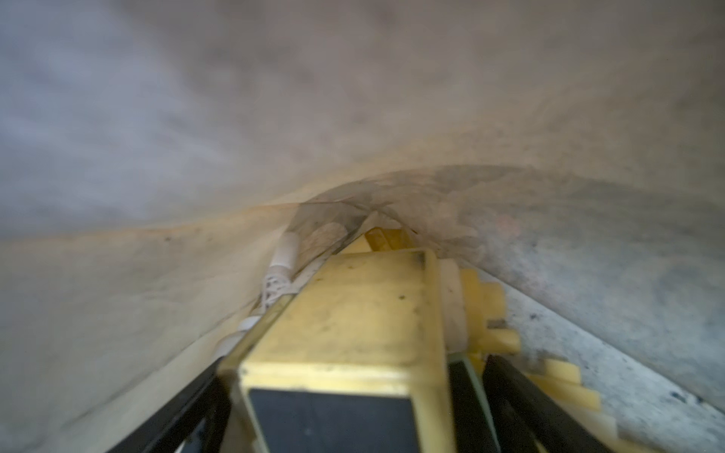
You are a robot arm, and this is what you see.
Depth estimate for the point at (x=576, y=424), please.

approximately 6.3 centimeters

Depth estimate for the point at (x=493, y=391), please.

approximately 8.9 centimeters

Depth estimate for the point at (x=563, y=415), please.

approximately 6.6 centimeters

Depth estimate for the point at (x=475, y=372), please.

approximately 7.6 centimeters

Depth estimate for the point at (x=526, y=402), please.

approximately 7.2 centimeters

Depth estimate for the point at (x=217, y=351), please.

approximately 9.4 centimeters

